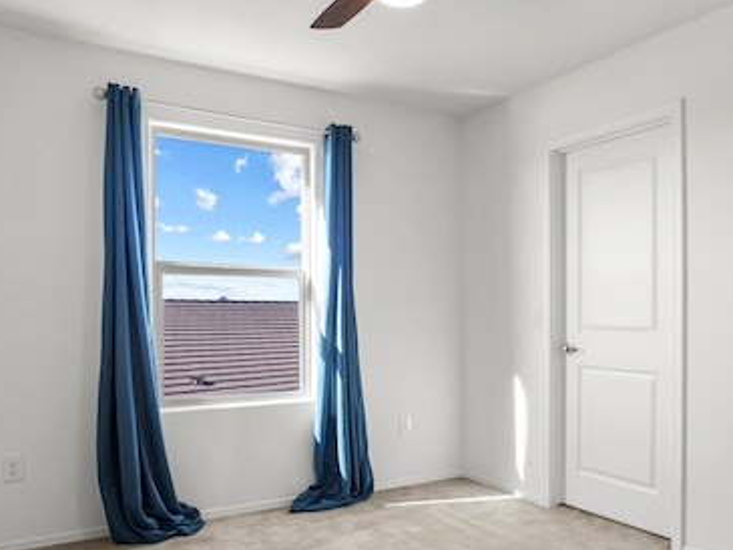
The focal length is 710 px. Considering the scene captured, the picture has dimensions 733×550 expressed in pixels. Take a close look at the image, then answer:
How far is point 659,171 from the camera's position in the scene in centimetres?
344

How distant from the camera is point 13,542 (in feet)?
11.8

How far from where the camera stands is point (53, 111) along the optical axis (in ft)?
12.3

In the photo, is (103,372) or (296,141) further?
(296,141)

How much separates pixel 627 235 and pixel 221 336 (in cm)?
234

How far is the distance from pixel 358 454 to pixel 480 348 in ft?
3.51

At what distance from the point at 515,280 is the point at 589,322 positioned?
2.07 feet

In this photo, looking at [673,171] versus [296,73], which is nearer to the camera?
[673,171]

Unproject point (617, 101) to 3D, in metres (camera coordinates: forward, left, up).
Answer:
(3.59, -1.31, 0.91)

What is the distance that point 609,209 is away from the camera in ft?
12.3

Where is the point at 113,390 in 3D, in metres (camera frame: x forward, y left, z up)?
(3.67, 1.23, -0.57)

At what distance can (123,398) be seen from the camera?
3628 millimetres

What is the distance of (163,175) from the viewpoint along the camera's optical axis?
409 cm

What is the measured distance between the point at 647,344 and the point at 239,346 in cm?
230

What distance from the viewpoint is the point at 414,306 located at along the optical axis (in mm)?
4690

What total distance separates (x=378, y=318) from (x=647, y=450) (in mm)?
1844

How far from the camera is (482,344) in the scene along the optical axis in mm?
4647

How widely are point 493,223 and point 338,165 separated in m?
1.07

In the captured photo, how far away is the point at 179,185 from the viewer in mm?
4132

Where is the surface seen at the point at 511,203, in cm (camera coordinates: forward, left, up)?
(440, -92, 45)

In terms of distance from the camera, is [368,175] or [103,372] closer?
[103,372]
